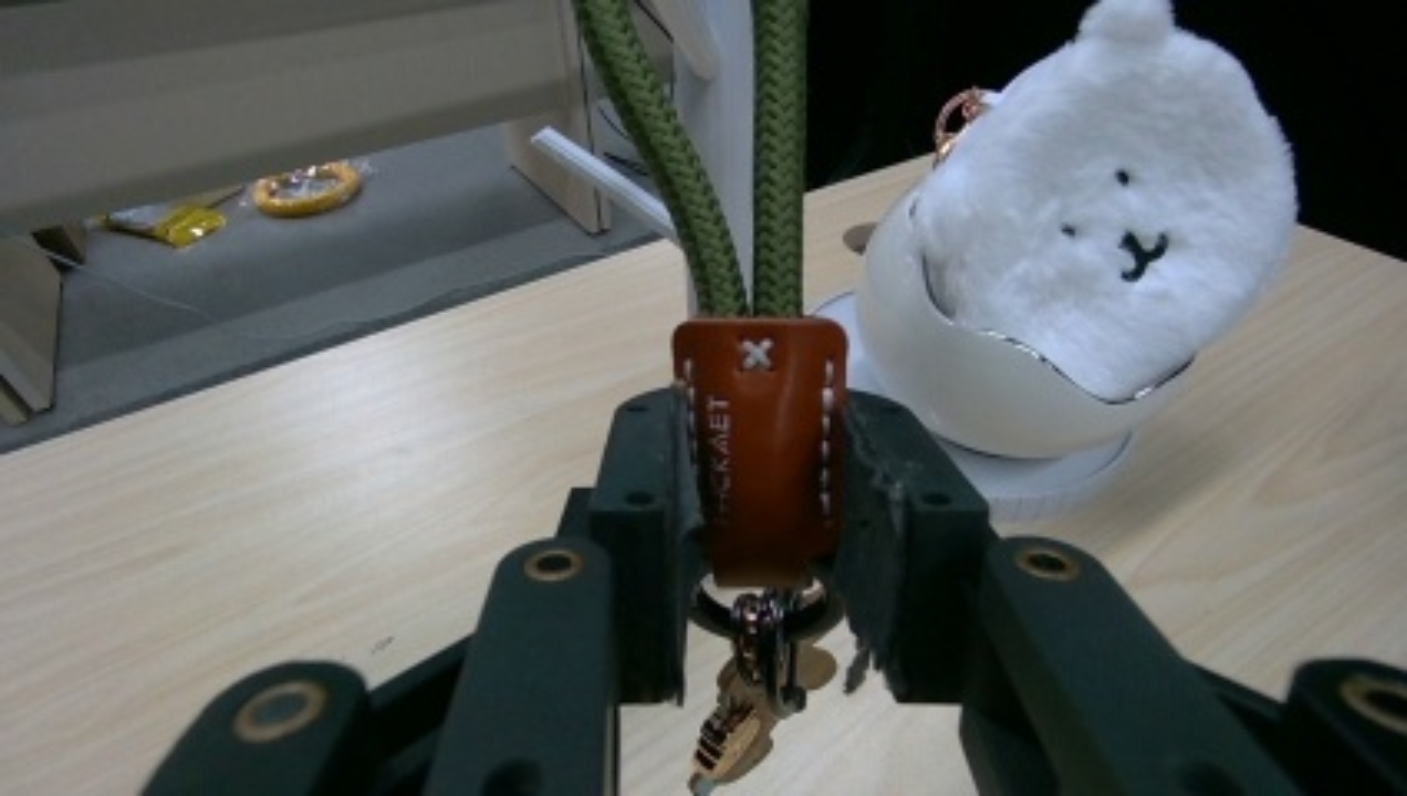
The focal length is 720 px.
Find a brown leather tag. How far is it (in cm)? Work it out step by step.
Pixel: (758, 366)
Edges: (759, 320), (759, 585)
Span in pixels = 585 − 320 = 265 px
Actual span ≈ 3.6 cm
Distance = focal length × actual span / span in pixels = 720 × 3.6 / 265 = 9.8 cm
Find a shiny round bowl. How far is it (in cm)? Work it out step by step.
Pixel: (990, 393)
Edges: (863, 275), (1120, 433)
Span in pixels = √((1120 − 863)² + (433 − 275)²) = 302 px
Actual span ≈ 11.5 cm
Distance = focal length × actual span / span in pixels = 720 × 11.5 / 302 = 27.4 cm
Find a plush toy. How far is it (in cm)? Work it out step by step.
Pixel: (1106, 203)
Edges: (1008, 332), (1237, 61)
Span in pixels = √((1237 − 1008)² + (332 − 61)²) = 355 px
Actual span ≈ 12.4 cm
Distance = focal length × actual span / span in pixels = 720 × 12.4 / 355 = 25.1 cm
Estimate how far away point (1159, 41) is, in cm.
24.5
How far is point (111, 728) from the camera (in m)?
0.24
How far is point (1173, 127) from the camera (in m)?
0.25
